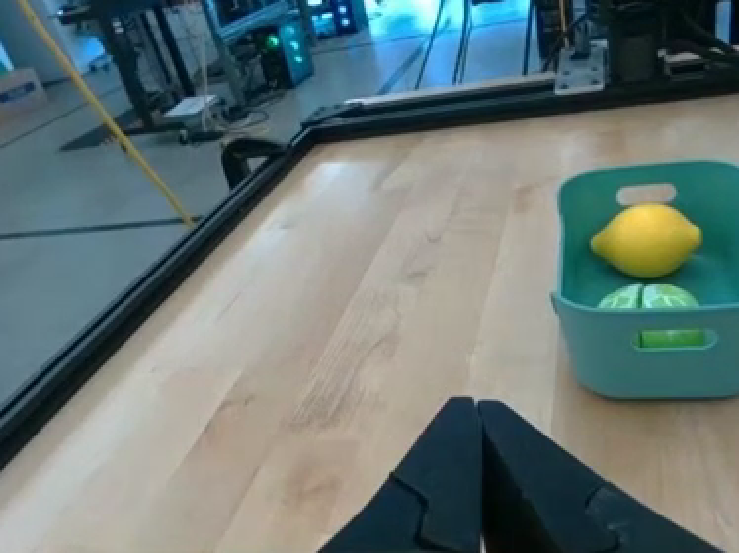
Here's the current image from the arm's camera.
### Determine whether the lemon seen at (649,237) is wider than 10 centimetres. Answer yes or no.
No.

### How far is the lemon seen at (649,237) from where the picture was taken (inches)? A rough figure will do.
14 inches.

